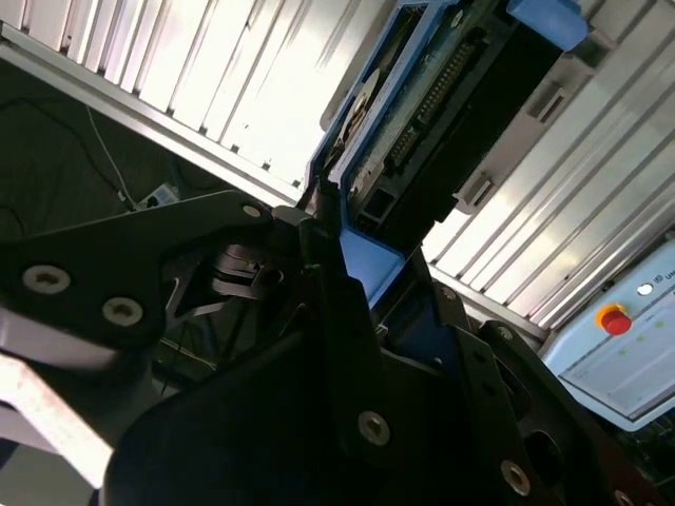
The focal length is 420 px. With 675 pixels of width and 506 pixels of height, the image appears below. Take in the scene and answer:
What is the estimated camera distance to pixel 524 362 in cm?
11.0

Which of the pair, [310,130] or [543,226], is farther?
[543,226]

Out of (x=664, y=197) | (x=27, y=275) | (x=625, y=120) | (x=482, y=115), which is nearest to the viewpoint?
(x=27, y=275)

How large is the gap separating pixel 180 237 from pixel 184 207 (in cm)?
1.2

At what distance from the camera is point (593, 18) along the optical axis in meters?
0.400

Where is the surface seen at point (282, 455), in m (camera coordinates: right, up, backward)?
(-0.008, -0.030, -0.061)

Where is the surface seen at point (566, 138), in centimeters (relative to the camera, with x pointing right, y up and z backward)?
(25.4, 12.3, -45.5)

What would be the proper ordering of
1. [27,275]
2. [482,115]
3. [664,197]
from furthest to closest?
[664,197], [482,115], [27,275]

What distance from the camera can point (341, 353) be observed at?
0.075m

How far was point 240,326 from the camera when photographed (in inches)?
57.97

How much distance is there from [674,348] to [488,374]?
61.6cm

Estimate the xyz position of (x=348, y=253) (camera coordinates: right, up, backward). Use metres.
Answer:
(0.004, -0.001, -0.122)

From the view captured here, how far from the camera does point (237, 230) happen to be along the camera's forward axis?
10.0 cm

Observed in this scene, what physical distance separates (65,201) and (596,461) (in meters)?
1.691

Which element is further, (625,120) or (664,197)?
(664,197)

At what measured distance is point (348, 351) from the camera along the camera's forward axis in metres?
0.076

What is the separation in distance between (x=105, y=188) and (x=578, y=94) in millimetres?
1423

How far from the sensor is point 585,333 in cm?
52.5

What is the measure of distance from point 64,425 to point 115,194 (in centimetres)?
154.7

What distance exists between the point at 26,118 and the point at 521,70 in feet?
5.371

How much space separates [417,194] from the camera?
118 mm

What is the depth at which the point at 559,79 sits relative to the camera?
41.8 cm

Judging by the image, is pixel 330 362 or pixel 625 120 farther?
pixel 625 120
